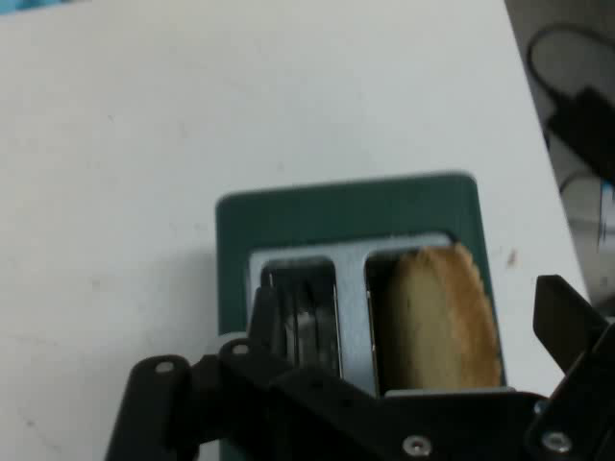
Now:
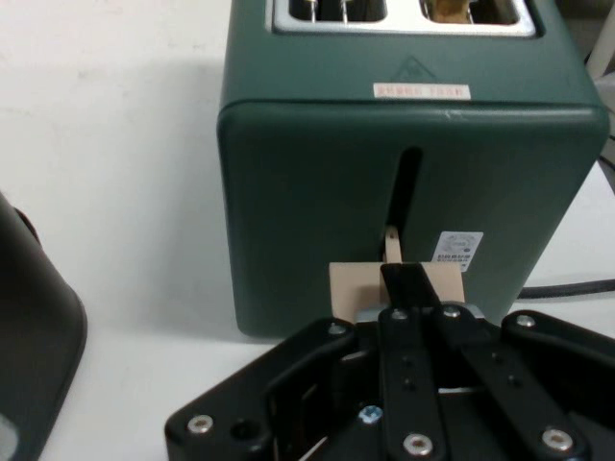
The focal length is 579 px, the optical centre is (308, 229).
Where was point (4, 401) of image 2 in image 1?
out of view
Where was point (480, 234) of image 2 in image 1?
out of view
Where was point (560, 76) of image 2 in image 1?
out of view
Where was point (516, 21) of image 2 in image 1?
out of view
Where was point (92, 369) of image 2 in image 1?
out of view
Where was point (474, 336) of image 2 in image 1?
out of view
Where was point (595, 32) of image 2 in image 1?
out of view
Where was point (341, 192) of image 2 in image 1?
out of view
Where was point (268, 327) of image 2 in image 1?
out of view
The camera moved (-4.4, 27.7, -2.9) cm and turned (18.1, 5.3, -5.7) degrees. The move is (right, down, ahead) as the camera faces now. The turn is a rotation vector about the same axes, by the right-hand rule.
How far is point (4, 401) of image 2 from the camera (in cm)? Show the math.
Same point in image 1: out of view, so can't triangulate
Depth by eye: about 23.5 cm
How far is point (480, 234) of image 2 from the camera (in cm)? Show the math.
Same point in image 1: out of view, so can't triangulate
Depth by eye: about 22.6 cm
